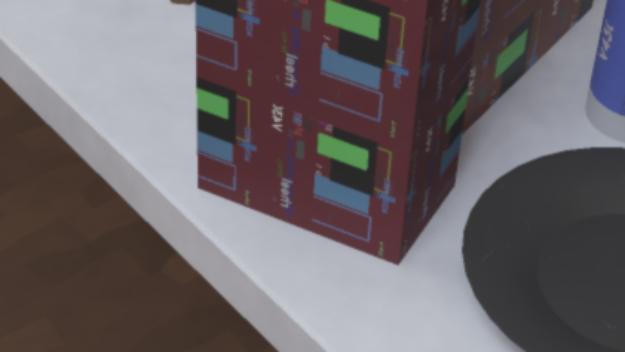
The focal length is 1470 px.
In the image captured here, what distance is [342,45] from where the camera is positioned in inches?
22.01

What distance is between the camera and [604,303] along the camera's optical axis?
1.957 ft

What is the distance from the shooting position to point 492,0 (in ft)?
2.12

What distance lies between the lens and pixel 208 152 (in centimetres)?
62.9

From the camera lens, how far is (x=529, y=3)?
686 millimetres

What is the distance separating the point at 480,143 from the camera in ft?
2.23

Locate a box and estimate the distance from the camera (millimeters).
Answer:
(337,9), 550 millimeters

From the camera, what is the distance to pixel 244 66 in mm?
590

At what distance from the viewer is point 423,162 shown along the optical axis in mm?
595

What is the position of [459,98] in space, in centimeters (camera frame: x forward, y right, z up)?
(61.2, 6.1, 3.2)
